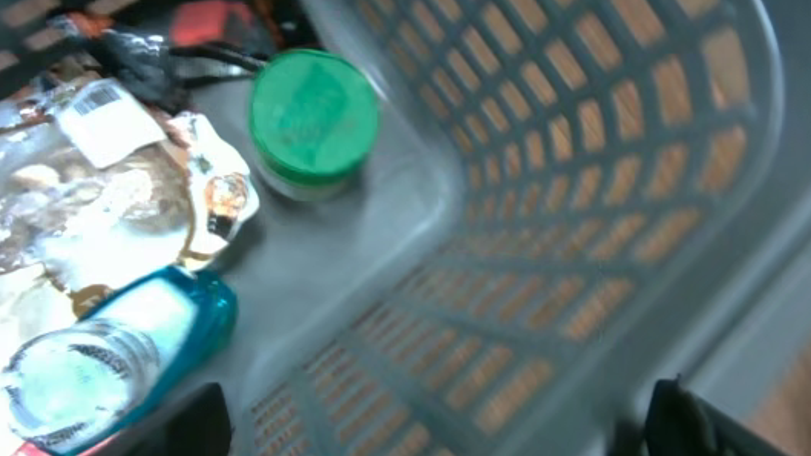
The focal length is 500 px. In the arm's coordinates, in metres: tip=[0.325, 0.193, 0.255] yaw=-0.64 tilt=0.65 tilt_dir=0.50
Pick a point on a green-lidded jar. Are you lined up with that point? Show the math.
Green-lidded jar: pixel (313, 117)
Where the gripper would land if lowered straight down: (325, 329)
Offset right in the image ≈ -0.017 m
Offset up in the image ≈ 0.110 m
Image right, in the arm's axes = (cos(yaw), sin(yaw)) = (cos(-0.64), sin(-0.64)) = (0.802, -0.597)
Image up, in the arm's axes = (-sin(yaw), cos(yaw)) = (0.597, 0.802)
Move = offset right × image right + offset up × image up = -0.017 × (0.802, -0.597) + 0.110 × (0.597, 0.802) = (0.052, 0.098) m
Goal = tip + move = (0.325, 0.193) + (0.052, 0.098) = (0.377, 0.291) m
Length of the move = √(0.052² + 0.098²) = 0.111 m
Lined up (within 0.02 m)? 0.111 ≥ 0.02, so no
